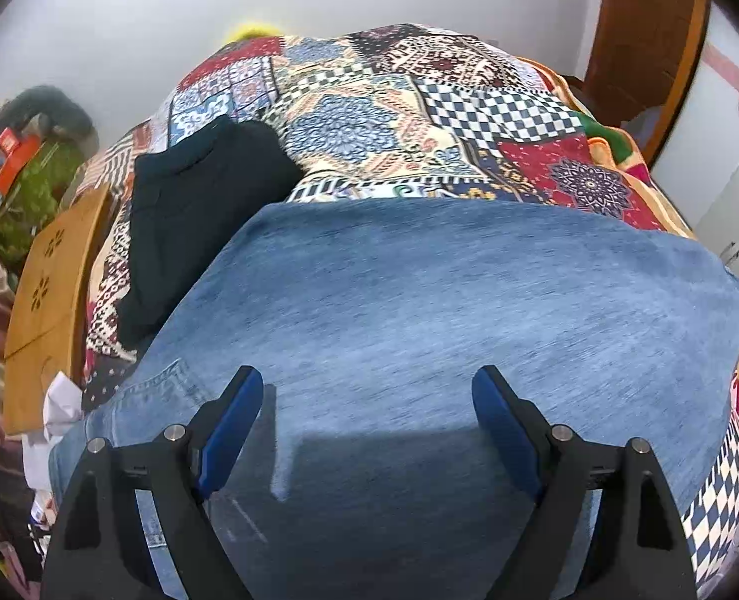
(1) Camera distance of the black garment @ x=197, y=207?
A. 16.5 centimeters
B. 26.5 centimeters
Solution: B. 26.5 centimeters
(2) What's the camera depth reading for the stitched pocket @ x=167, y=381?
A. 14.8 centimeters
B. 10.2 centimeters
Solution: A. 14.8 centimeters
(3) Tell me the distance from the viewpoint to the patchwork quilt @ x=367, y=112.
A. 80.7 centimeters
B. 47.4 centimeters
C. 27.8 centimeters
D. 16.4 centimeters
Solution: C. 27.8 centimeters
